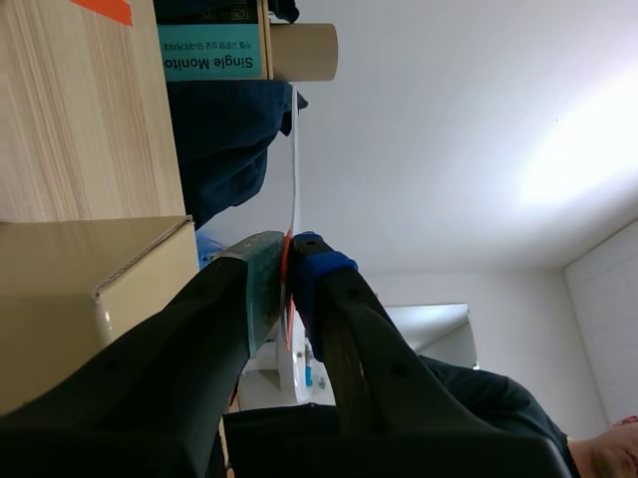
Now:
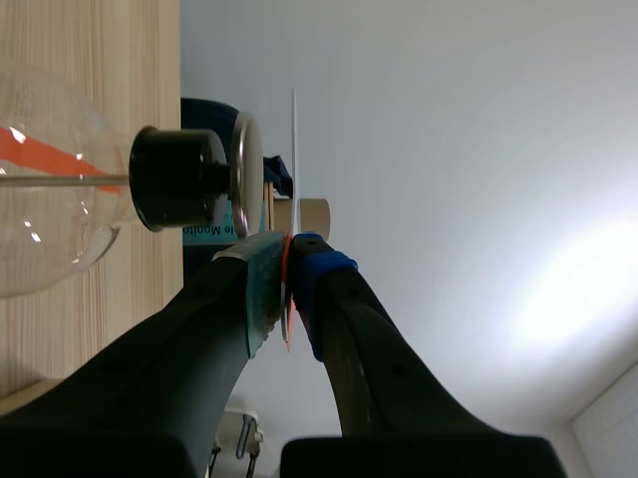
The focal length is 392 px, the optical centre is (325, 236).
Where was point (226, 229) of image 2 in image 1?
[216, 62]
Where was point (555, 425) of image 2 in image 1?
[548, 271]
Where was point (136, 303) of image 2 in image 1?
[114, 144]
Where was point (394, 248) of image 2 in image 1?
[408, 92]
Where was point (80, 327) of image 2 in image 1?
[43, 167]
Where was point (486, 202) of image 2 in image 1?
[520, 35]
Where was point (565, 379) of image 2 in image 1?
[568, 231]
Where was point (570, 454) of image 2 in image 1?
[558, 295]
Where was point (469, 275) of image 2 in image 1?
[487, 123]
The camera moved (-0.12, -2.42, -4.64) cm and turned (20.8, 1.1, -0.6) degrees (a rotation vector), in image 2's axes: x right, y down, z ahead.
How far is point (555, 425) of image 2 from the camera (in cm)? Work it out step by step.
Match in image 1: (548, 271)
Lens distortion: small
Without the rotation = (548, 271) rotated by (-20.8, -1.1, 0.6) degrees = (560, 428)
Parallax in x = 560 − 555 = 5 px, too small to triangulate
Depth ≈ 220.6 cm
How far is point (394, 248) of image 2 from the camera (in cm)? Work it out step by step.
Match in image 1: (408, 92)
Lens distortion: small
Without the rotation = (408, 92) rotated by (-20.8, -1.1, 0.6) degrees = (396, 241)
Parallax in y = 241 − 248 = -7 px, too small to triangulate
Depth ≈ 127.6 cm
